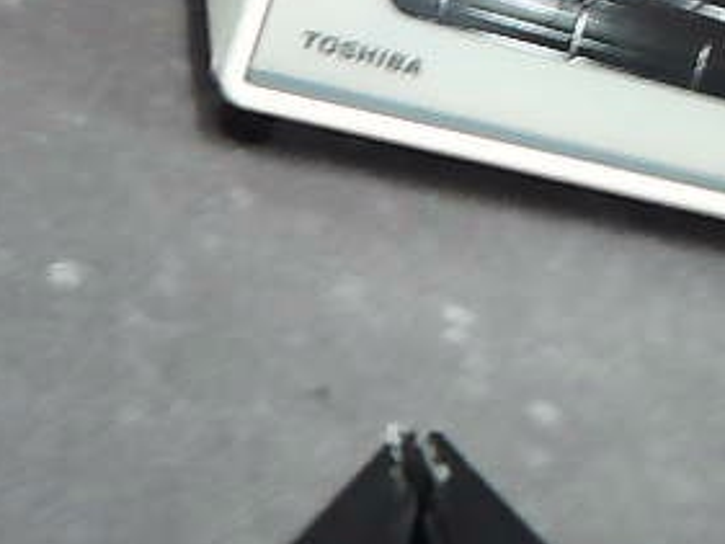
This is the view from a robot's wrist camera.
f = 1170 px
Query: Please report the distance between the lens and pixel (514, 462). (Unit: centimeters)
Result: 33.5 centimeters
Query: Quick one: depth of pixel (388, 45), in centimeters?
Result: 38.0 centimeters
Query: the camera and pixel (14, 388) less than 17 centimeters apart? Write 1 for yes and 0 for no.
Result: 0
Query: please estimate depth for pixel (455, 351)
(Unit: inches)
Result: 14.4 inches
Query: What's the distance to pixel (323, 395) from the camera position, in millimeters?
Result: 330 millimeters
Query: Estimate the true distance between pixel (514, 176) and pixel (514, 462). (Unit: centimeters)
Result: 15.9 centimeters
